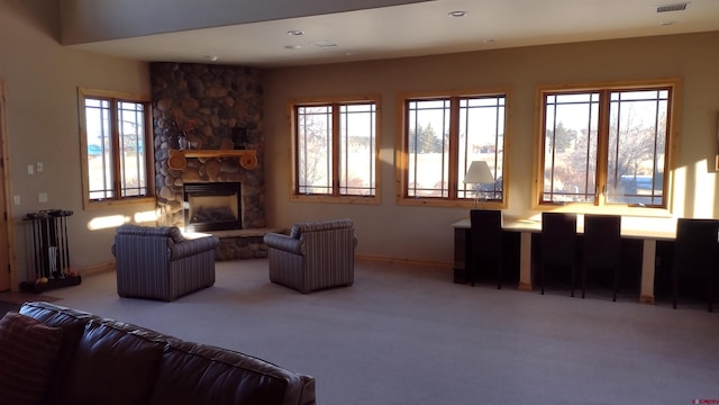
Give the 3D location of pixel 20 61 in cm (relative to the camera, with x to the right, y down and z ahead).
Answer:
(-396, -165, 598)

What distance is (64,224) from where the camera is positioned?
6500mm

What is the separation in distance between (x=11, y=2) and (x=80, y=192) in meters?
2.35

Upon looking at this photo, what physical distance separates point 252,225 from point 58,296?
305 cm

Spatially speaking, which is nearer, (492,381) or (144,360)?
(144,360)

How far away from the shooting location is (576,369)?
149 inches

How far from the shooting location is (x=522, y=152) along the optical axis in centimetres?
677

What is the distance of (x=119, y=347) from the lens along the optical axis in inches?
80.7

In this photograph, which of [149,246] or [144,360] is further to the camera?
[149,246]

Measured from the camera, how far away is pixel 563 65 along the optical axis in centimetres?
646

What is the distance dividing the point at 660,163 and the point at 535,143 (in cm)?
147

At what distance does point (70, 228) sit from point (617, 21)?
690 cm

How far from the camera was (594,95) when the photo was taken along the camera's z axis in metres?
6.43

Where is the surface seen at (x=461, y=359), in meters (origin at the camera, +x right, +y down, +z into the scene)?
(0.79, 1.22, 3.96)

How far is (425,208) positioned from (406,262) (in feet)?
2.79

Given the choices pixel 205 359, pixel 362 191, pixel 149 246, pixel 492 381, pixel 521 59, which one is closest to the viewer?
pixel 205 359

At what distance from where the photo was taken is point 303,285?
18.9 feet

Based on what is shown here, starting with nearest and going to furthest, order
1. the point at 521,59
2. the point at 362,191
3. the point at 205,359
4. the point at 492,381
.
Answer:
the point at 205,359, the point at 492,381, the point at 521,59, the point at 362,191

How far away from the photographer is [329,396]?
11.0ft

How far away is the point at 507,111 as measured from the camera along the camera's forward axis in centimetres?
681

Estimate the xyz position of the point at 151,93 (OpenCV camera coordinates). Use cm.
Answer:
(-310, -161, 759)

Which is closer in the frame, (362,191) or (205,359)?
(205,359)

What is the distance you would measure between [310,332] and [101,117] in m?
4.61
